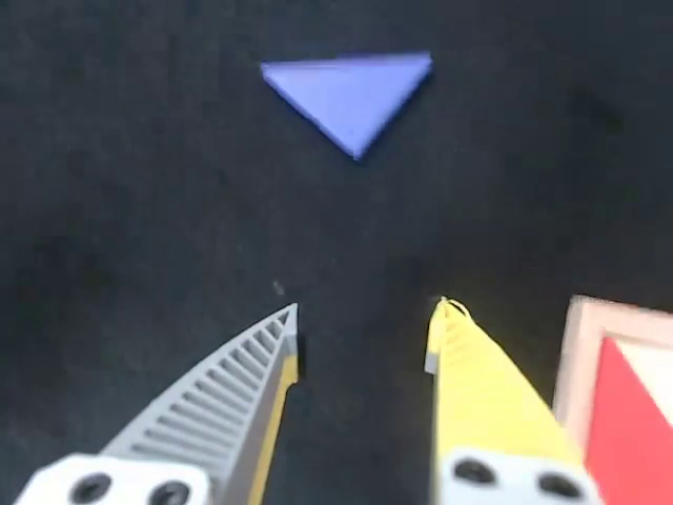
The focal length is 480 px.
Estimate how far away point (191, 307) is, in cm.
18.5
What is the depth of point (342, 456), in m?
0.183
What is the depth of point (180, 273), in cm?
18.6
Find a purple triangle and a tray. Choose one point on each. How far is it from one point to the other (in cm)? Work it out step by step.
Purple triangle: pixel (349, 93), depth ≈ 19.0 cm
Tray: pixel (573, 337), depth ≈ 18.5 cm
Gap across the image ≈ 12.8 cm
Depth gap = 19.0 - 18.5 = 0.5 cm
Total distance = sqrt(gap across the image^2 + depth gap^2) = sqrt(12.8^2 + 0.5^2) = 12.8 cm
